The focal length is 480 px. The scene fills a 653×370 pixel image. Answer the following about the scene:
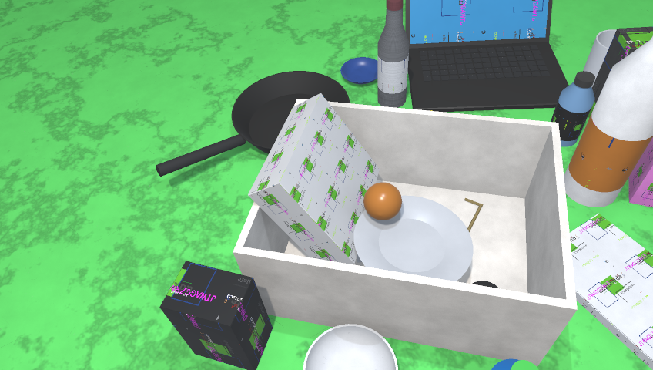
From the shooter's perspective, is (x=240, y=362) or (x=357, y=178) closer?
(x=240, y=362)

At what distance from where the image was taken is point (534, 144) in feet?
2.399

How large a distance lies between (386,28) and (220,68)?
1.472ft

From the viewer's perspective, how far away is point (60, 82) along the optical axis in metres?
1.164

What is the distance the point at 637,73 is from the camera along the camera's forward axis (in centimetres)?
63.1

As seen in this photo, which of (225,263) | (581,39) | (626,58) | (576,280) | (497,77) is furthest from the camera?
(581,39)

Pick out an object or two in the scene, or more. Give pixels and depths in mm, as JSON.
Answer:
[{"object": "box", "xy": [316, 181], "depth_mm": 664}, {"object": "bowl", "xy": [359, 70], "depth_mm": 1094}, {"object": "plate", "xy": [416, 240], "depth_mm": 707}, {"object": "laptop", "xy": [481, 55], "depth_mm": 1080}]

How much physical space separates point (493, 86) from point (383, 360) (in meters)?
0.631

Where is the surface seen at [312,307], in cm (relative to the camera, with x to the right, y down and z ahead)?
(-2.0, 17.0, 67.0)

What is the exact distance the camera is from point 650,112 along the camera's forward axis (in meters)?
0.647

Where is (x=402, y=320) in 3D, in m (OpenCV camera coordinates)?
(0.100, 0.179, 0.635)

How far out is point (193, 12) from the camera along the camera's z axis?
1331mm

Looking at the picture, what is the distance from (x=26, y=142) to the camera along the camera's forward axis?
1030 millimetres

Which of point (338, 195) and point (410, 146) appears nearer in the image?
point (338, 195)

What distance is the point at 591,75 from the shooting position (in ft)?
2.661

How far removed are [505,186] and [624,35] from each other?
1.064 feet

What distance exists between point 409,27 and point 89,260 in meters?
0.824

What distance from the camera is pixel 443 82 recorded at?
1.031 m
